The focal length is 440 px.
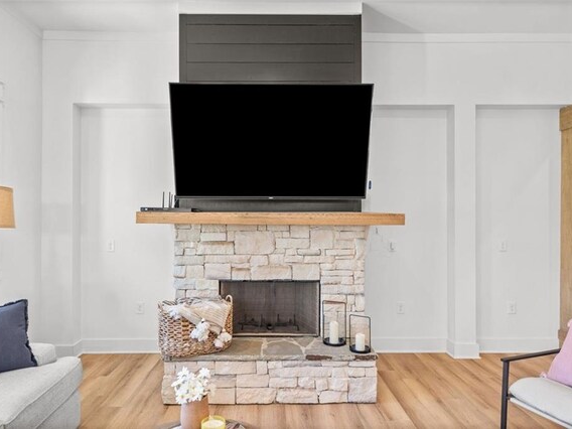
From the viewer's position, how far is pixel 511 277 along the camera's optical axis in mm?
4400

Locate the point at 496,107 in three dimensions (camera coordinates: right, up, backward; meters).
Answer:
(2.03, 1.03, -4.30)

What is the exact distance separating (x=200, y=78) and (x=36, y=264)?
7.36 ft

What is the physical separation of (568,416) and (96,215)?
12.9 ft

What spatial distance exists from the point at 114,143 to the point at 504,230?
3.91m

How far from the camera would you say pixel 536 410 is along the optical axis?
7.58ft

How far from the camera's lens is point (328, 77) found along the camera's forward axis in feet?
11.8

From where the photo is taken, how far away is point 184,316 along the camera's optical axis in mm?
3004

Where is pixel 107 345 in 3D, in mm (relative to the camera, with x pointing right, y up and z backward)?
(-1718, -1263, -4200)

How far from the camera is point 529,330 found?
4.41 m

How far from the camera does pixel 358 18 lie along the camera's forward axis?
11.9ft

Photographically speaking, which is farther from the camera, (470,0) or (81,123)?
(81,123)

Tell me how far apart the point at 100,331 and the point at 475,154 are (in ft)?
13.2

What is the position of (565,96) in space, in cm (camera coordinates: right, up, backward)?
(263, 111, -422)

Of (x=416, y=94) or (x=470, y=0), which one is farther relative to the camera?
(x=416, y=94)

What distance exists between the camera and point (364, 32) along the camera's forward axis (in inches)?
162

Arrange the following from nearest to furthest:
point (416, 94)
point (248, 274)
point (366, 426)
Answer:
point (366, 426) < point (248, 274) < point (416, 94)

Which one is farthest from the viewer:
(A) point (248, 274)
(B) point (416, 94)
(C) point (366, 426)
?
(B) point (416, 94)

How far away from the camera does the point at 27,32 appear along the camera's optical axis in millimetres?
3776

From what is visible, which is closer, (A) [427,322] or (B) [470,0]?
(B) [470,0]

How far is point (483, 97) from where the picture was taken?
421cm

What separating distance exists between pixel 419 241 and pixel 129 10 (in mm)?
3348

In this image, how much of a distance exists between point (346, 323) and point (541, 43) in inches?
126
